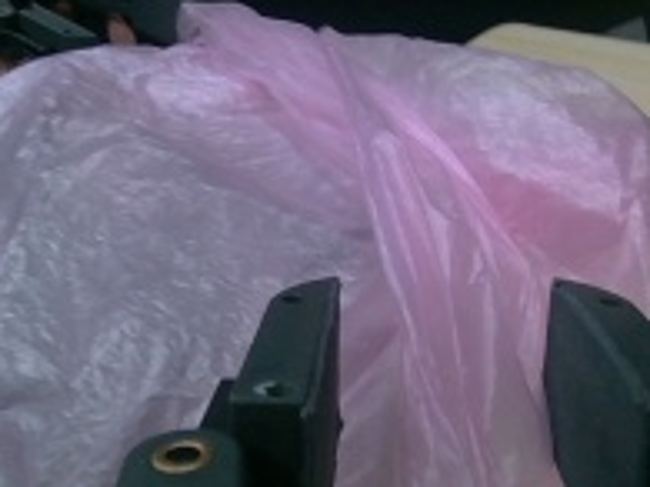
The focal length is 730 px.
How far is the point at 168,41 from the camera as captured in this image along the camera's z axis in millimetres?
346

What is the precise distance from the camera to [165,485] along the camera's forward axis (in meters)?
0.065

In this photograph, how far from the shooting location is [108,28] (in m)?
0.373

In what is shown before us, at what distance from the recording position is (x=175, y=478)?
0.065 meters

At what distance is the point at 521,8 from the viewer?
1374mm

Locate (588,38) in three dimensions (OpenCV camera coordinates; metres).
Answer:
(0.240, -0.186, 0.653)

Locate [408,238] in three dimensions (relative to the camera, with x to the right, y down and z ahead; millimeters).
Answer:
(14, -1, 124)

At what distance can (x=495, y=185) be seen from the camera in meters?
0.145

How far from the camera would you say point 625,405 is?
0.077 m

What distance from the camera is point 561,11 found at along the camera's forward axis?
1.415m

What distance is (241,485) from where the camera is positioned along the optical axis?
65 millimetres
